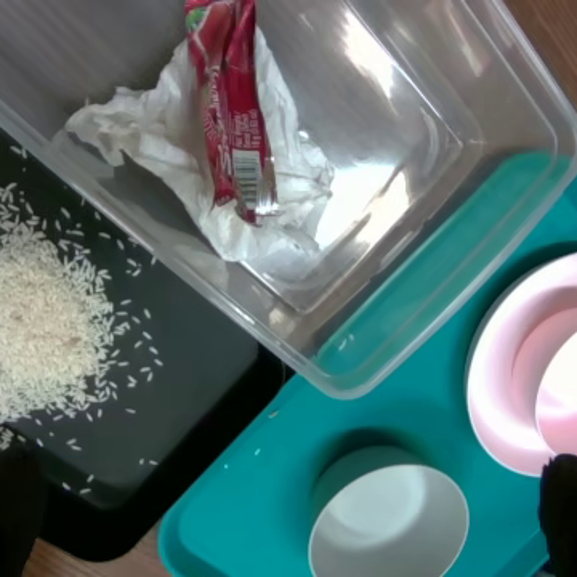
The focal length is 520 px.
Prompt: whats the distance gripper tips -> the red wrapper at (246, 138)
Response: Roughly 218 mm.

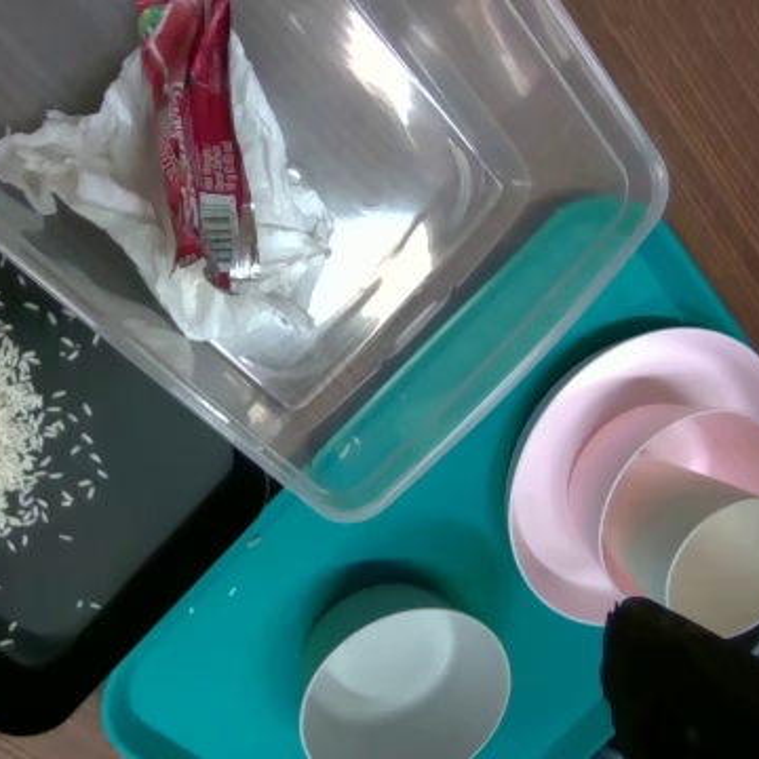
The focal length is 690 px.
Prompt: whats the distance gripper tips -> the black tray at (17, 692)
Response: Roughly 320 mm.

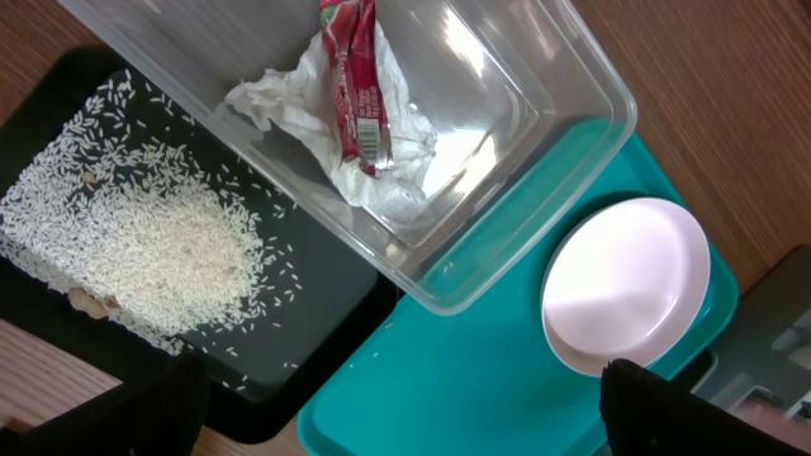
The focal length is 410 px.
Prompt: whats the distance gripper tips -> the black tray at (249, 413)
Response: Roughly 324 mm.

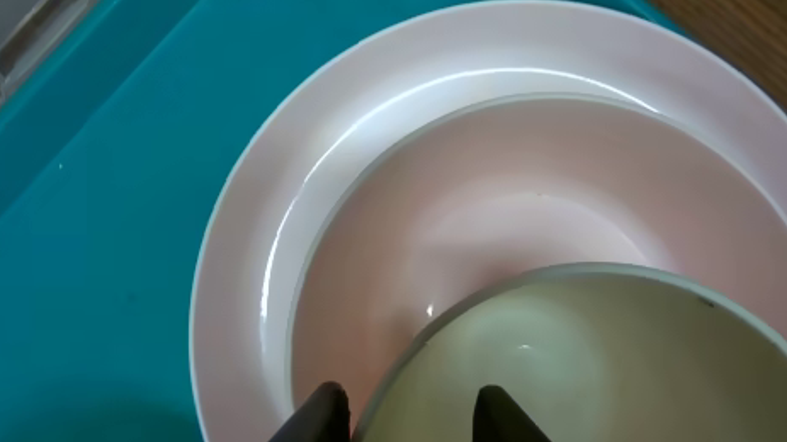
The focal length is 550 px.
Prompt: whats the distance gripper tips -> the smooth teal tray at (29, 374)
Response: Roughly 149 mm.

